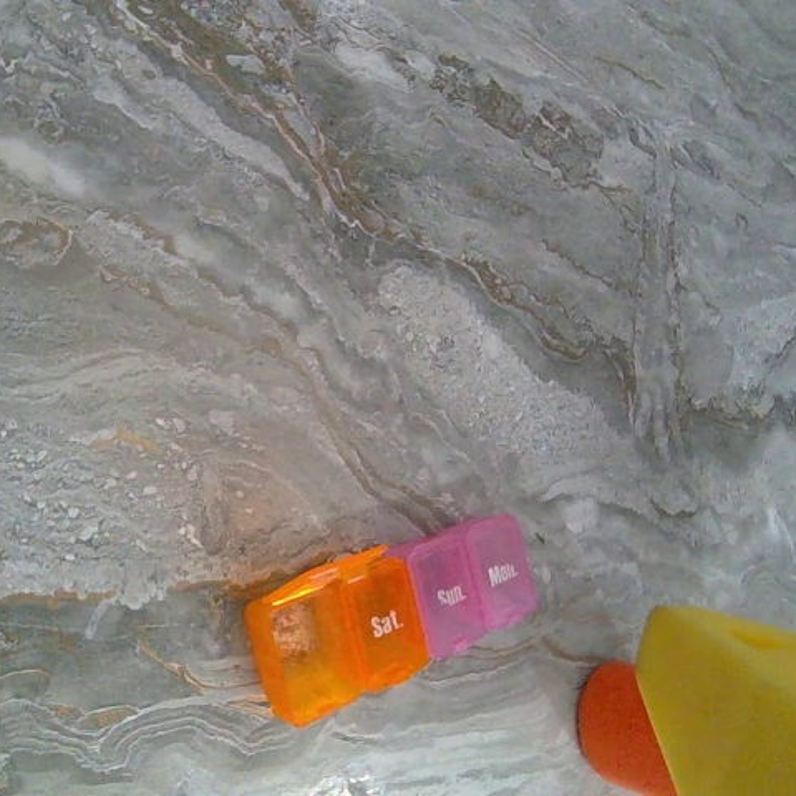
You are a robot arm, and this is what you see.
The orange cube located at (x=335, y=634): how wide, in inches? Use a full sentence. The orange cube located at (x=335, y=634) measures 2.3 inches across.
